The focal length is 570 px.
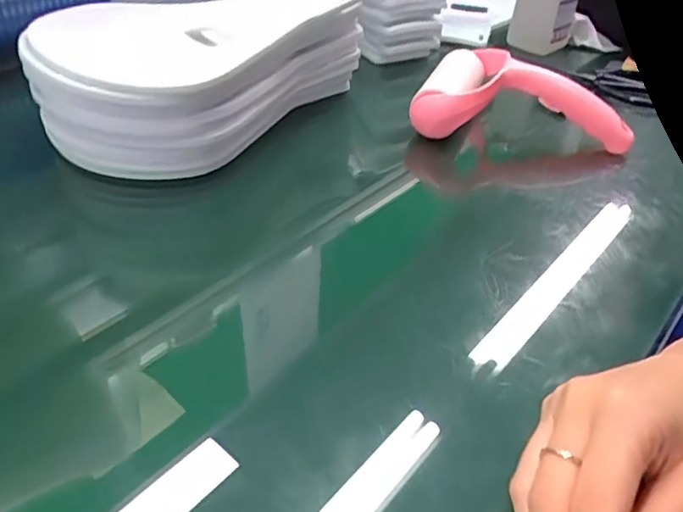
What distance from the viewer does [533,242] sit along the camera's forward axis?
183.2 centimetres

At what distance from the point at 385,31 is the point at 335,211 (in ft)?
0.616

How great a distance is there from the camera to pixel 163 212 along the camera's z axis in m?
0.416

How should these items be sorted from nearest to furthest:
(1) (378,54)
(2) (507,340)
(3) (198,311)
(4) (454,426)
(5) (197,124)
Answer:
(5) (197,124), (1) (378,54), (3) (198,311), (4) (454,426), (2) (507,340)

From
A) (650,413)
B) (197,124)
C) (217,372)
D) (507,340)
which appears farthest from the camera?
(507,340)

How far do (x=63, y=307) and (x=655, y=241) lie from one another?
1.643 metres

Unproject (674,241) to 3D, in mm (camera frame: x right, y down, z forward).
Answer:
(1018, -45, 1731)

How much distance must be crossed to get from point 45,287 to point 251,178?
389 millimetres

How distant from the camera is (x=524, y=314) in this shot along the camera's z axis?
1426 mm

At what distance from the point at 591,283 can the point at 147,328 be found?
1.288 metres

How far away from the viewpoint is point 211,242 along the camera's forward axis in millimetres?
441

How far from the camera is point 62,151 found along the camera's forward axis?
0.417 m

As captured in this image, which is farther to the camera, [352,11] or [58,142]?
[352,11]

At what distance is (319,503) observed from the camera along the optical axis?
2661mm

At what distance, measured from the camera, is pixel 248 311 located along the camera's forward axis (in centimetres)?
96.7

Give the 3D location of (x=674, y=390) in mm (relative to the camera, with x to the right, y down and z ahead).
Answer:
(126, 51, 214)

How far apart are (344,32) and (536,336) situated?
110.6 centimetres

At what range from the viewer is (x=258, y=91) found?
16.61 inches

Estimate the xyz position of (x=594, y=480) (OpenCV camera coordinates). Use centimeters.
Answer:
(8.6, 7.6, 19.2)

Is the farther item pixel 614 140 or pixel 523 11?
pixel 523 11

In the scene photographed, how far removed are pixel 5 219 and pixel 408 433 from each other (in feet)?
2.645

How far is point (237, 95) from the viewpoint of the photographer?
399 millimetres

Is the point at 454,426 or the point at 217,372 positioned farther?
the point at 454,426
